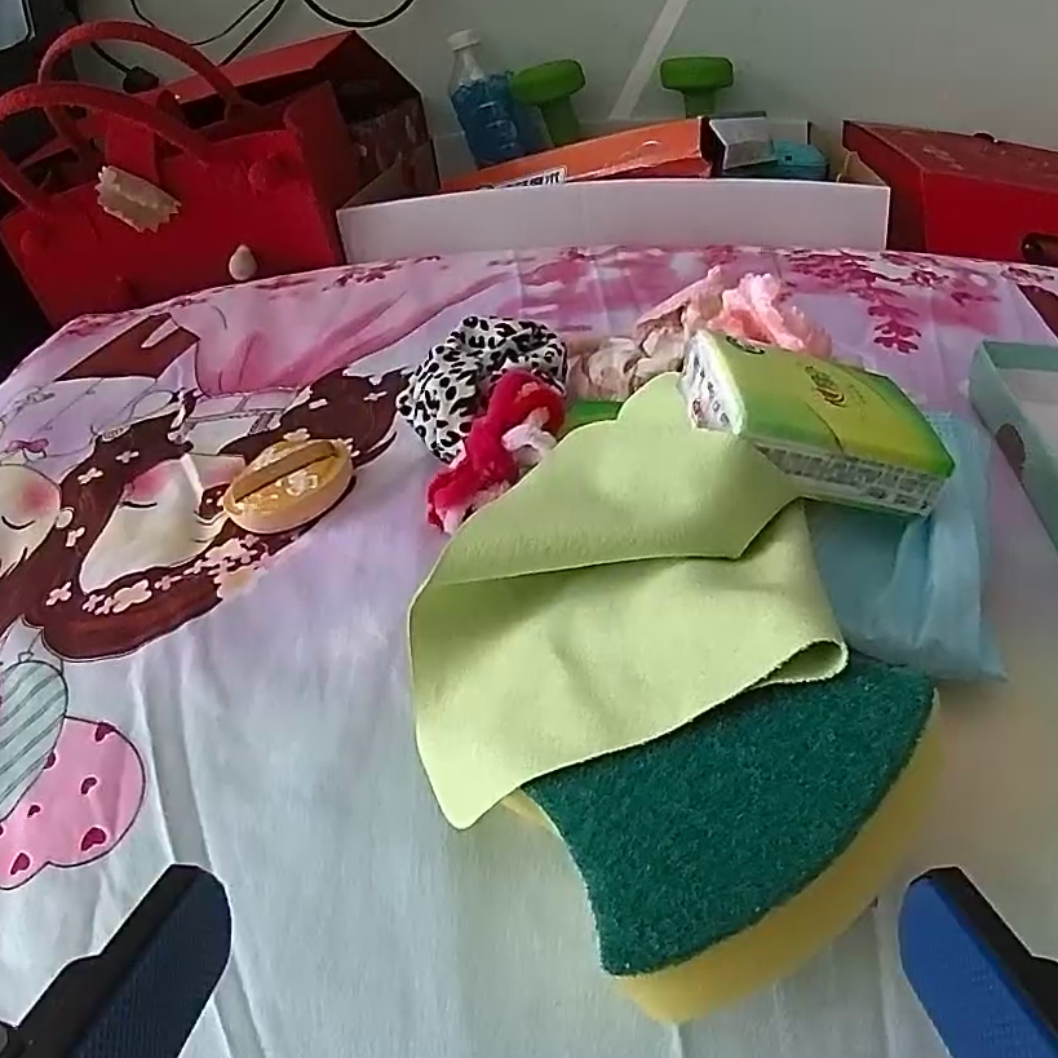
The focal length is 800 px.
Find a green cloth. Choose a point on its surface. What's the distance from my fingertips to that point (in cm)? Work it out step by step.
Where the fingertips would meet: at (558, 853), depth ~ 13.1 cm
Green cloth: at (616, 598), depth ~ 17.9 cm
Forward = object depth - fingertip depth = 17.9 - 13.1 = 4.8 cm
Right of the fingertips ~ 1.3 cm
Down from the fingertips ~ -4.6 cm
Total distance = sqrt(forward**2 + right**2 + down**2) = sqrt(4.8**2 + 1.3**2 + (-4.6)**2) = 6.8 cm
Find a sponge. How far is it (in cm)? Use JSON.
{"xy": [733, 832], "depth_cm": 13.1}
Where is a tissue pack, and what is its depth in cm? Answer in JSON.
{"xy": [823, 417], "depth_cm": 17.9}
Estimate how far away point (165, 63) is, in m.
0.634
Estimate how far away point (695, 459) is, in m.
0.177
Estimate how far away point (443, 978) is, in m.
0.166
